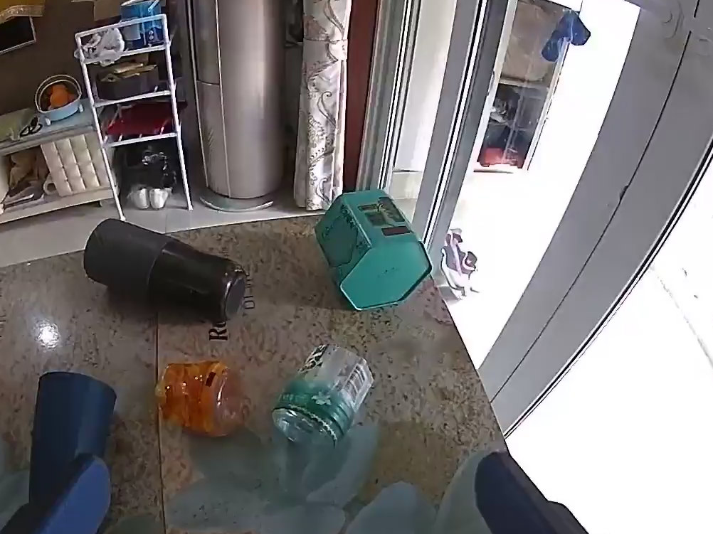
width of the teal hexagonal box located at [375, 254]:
9.5 centimetres
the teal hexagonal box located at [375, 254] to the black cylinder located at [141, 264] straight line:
23.7 centimetres
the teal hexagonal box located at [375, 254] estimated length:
13.4 centimetres
